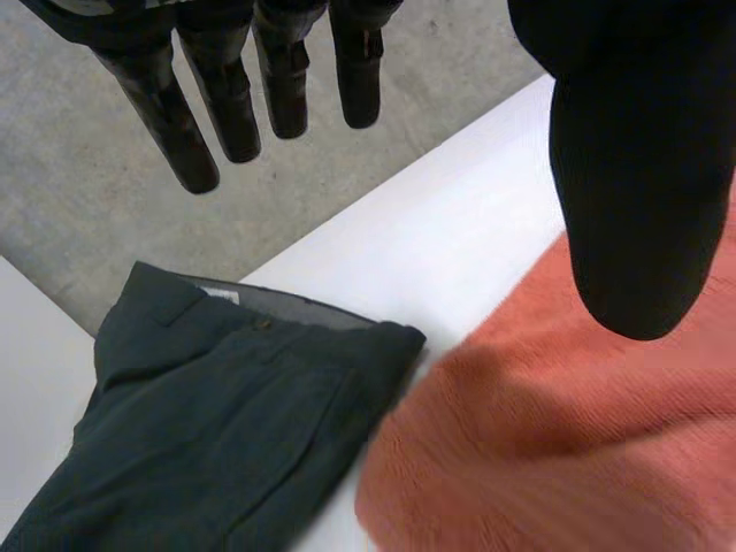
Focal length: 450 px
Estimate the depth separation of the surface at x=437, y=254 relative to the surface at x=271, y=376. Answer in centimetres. about 8 cm
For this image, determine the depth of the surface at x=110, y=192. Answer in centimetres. about 61 cm
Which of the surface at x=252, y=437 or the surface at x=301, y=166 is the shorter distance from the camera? the surface at x=252, y=437
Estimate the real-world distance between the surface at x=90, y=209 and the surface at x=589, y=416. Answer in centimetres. about 65 cm
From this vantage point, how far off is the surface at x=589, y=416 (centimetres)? about 21 cm
